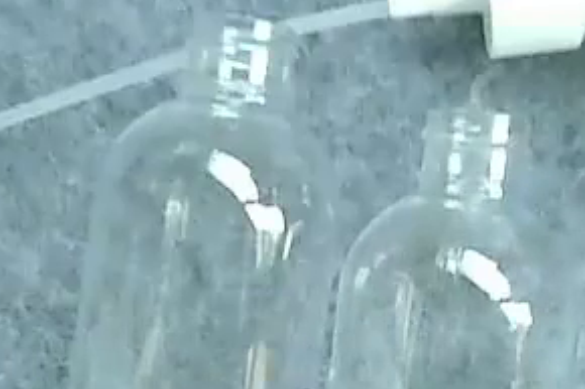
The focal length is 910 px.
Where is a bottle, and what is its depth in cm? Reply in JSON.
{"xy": [206, 273], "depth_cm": 17.4}
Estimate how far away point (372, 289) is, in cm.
17.6
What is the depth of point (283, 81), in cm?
17.5
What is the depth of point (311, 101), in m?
0.175
